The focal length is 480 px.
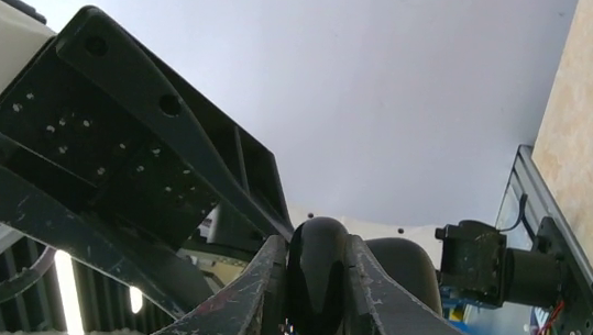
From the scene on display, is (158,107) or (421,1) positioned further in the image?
(421,1)

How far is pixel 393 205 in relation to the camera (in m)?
0.862

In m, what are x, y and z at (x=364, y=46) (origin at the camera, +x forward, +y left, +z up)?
(0.753, -0.109, 0.192)

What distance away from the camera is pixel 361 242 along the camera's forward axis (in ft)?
0.432

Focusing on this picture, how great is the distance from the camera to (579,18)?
23.40 inches

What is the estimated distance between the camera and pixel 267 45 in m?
0.785

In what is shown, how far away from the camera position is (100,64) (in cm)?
18.1

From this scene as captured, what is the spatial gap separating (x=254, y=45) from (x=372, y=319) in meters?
0.747

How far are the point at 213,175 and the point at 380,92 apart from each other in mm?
631

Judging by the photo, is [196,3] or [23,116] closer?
[23,116]

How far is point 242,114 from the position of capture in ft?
2.779

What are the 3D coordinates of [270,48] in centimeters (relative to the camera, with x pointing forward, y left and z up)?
(78.7, 4.1, 19.4)

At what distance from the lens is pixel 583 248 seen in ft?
1.598

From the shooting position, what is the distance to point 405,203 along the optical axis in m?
0.856

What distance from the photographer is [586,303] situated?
17.34 inches

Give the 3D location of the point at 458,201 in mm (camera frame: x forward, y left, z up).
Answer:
(833, -291, -61)

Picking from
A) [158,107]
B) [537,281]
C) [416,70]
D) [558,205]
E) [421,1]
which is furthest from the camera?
[416,70]

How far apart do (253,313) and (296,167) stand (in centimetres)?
78.3

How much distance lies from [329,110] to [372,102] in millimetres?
74

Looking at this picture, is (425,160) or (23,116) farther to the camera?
(425,160)

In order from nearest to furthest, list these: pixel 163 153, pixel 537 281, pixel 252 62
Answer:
pixel 163 153
pixel 537 281
pixel 252 62

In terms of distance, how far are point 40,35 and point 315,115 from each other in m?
0.645
